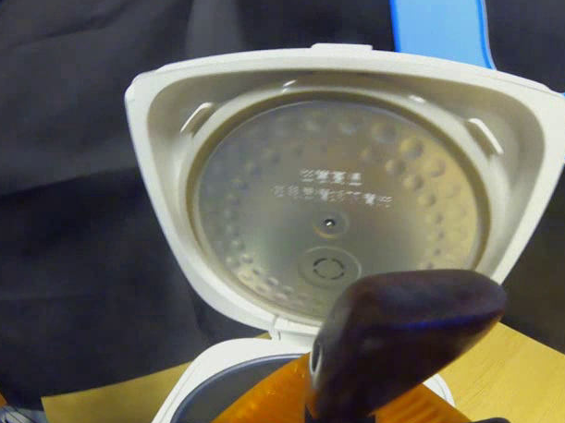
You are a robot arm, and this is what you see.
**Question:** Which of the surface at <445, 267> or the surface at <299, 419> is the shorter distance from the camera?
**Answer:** the surface at <299, 419>

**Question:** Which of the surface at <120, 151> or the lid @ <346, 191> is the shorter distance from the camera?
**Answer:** the lid @ <346, 191>

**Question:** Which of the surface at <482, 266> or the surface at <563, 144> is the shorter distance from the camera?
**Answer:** the surface at <563, 144>

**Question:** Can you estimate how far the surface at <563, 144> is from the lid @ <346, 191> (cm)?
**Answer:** Close to 11.3cm.

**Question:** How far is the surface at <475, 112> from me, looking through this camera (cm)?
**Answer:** 10.2cm from the camera.

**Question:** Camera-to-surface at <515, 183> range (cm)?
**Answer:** 11.3cm.

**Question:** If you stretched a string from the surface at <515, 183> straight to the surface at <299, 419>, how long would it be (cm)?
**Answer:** ~15.1cm

